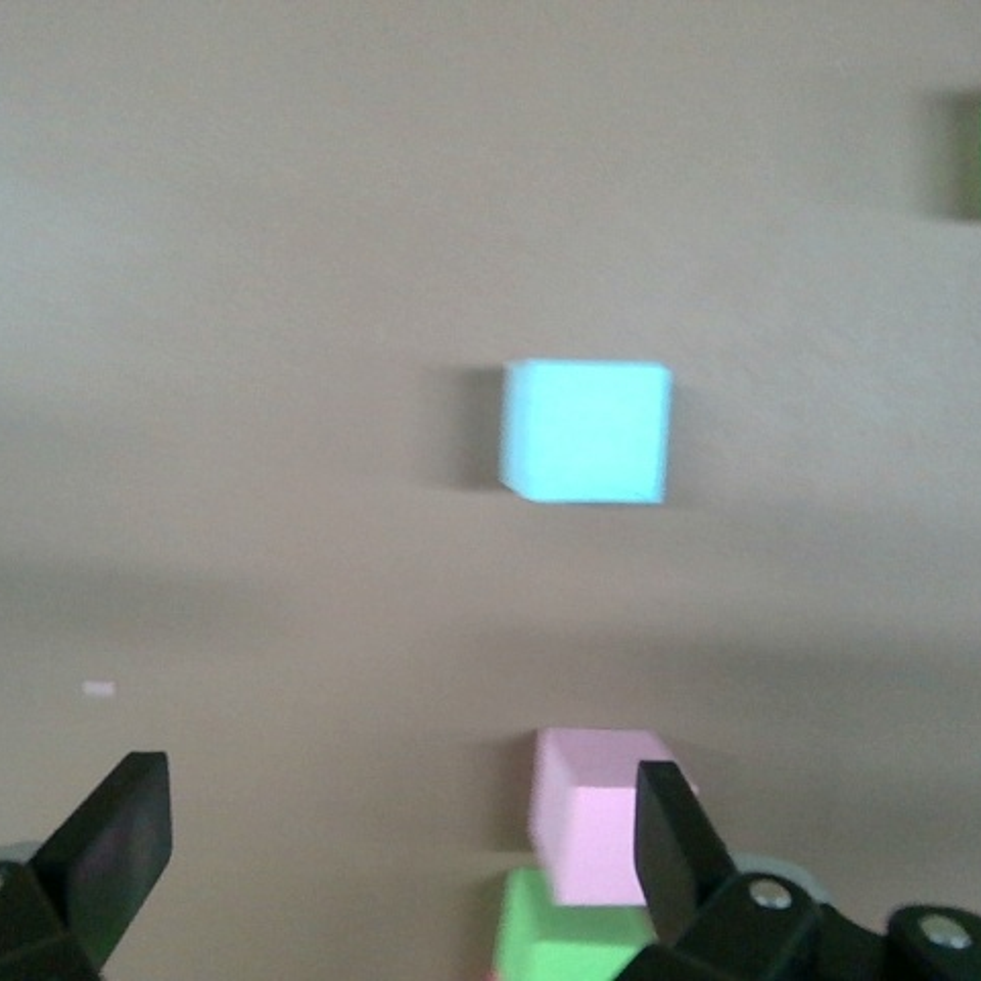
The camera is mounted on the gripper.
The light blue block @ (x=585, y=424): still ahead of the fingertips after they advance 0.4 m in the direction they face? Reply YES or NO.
NO
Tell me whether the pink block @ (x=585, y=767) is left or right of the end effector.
right
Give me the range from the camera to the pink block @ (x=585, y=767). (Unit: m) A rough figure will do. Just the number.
0.37
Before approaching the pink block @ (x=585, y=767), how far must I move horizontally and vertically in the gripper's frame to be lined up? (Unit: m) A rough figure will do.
right: 0.07, down: 0.08
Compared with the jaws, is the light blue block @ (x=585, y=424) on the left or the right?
right
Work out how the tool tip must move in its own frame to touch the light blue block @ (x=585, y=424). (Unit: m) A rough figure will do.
right: 0.07, up: 0.08, forward: 0.18
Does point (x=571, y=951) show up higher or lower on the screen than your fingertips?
lower
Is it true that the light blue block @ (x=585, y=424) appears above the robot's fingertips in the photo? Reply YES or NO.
YES
